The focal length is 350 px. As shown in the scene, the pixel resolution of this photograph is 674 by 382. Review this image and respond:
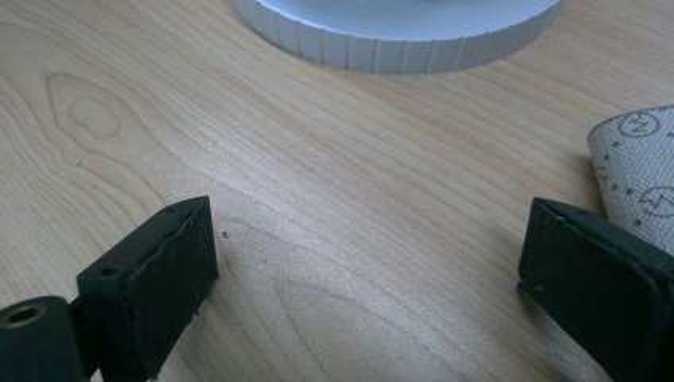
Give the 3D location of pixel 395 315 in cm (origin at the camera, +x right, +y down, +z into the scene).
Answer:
(1.6, 3.3, 9.2)

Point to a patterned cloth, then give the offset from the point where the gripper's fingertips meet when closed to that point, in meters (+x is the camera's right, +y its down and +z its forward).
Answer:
(639, 171), offset (0.071, -0.012, -0.023)

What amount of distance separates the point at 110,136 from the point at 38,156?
2.4cm

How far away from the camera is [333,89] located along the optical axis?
130 millimetres

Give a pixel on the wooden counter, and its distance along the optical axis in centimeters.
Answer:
[318, 198], 10.8 centimeters

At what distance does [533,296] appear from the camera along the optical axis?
0.09 metres

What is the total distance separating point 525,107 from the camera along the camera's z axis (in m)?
0.12

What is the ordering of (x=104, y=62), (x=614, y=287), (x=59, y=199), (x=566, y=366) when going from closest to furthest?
(x=614, y=287) → (x=566, y=366) → (x=59, y=199) → (x=104, y=62)

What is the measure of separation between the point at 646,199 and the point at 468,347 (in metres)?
0.06

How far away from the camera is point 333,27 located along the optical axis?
12.4 cm

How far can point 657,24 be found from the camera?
0.477 ft

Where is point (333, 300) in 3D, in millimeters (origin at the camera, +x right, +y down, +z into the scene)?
(-1, 30, 94)

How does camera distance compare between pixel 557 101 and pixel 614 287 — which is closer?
pixel 614 287

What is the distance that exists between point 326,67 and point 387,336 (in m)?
0.10

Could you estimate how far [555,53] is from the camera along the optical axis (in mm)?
138

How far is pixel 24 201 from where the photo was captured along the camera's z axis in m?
0.11

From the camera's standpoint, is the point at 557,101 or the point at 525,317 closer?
the point at 525,317

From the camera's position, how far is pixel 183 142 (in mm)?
119
